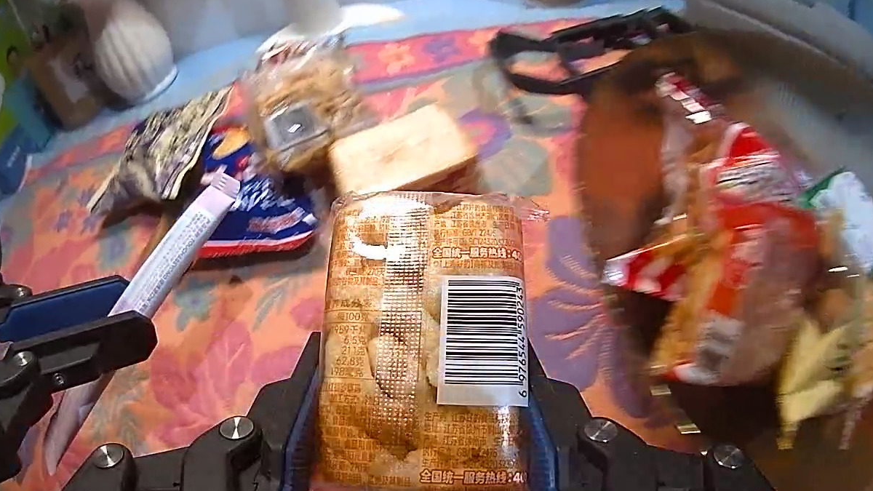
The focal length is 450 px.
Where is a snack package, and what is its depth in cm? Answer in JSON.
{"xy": [423, 390], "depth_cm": 8.8}
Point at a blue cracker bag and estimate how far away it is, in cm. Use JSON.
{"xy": [265, 220], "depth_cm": 24.4}
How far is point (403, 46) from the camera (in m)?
0.347
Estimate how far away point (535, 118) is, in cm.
28.4
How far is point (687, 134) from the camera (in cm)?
18.4
